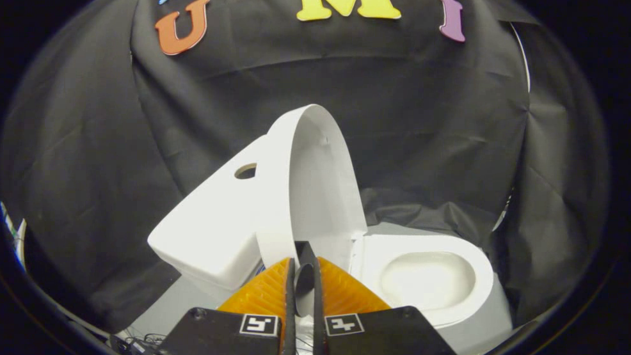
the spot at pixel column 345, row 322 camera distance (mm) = 62
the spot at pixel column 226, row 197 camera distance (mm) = 227
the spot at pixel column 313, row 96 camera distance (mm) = 764
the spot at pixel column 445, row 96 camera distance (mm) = 688
